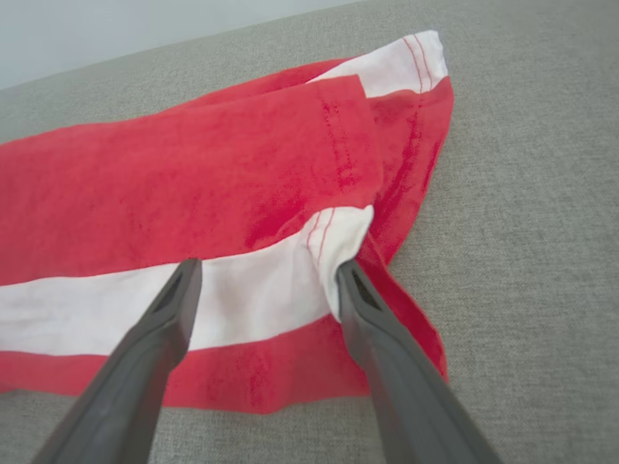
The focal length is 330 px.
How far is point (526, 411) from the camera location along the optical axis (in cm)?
11.0

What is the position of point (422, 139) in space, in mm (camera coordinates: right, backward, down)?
(56, -172, -46)

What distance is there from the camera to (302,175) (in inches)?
5.58

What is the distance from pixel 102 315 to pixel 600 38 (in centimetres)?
32.2

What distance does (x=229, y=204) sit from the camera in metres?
0.14

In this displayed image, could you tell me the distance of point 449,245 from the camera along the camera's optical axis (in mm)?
145

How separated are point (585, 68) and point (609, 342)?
0.16 m

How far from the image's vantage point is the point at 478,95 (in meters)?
0.20

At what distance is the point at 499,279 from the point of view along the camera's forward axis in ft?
0.44

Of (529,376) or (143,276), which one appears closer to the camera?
(529,376)

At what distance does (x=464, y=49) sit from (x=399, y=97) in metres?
0.08

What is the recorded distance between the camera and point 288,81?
0.659ft

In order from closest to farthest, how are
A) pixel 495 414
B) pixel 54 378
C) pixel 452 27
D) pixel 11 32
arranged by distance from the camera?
pixel 495 414 < pixel 54 378 < pixel 452 27 < pixel 11 32

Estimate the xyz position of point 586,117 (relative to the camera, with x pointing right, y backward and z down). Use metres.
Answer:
(0.138, -0.175, -0.057)

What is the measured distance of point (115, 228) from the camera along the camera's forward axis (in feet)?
0.45

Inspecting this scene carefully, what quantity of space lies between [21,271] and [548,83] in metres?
0.29

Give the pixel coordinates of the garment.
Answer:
[131, 199]
